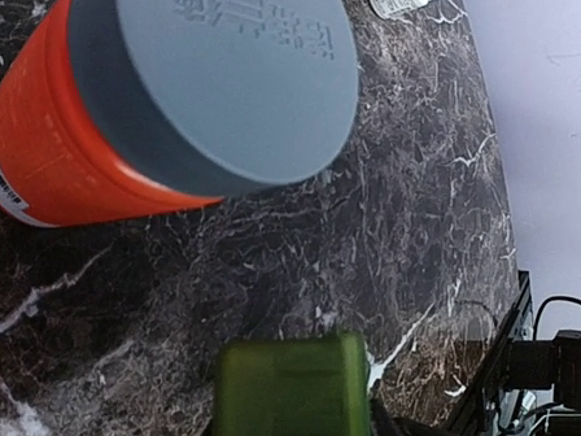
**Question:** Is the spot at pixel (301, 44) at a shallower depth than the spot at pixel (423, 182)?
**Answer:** Yes

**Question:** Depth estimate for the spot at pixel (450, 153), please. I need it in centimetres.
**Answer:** 41.5 cm

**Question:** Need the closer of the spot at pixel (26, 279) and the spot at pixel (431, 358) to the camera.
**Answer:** The spot at pixel (26, 279)

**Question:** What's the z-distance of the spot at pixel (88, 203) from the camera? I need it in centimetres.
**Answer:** 8.3 cm

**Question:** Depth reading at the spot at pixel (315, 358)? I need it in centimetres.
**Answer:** 6.7 cm

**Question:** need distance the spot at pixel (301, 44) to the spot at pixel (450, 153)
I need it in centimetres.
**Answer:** 38.0 cm

